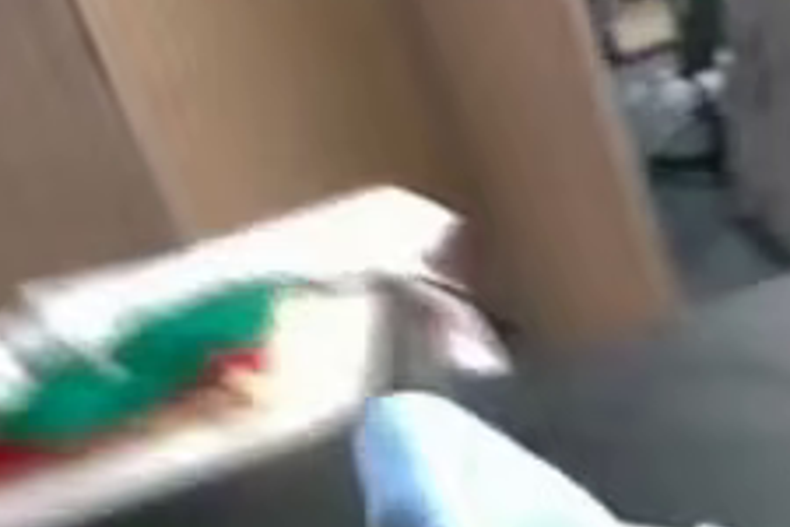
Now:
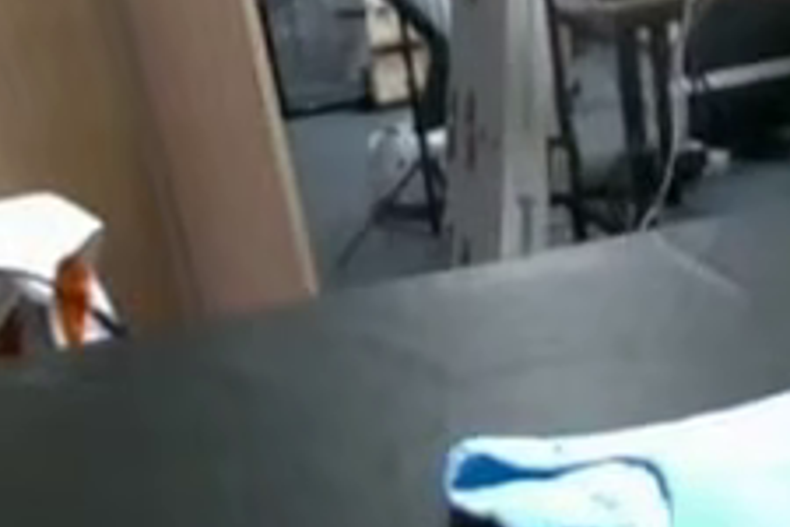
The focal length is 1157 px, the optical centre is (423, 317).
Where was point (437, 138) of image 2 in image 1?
[712, 81]
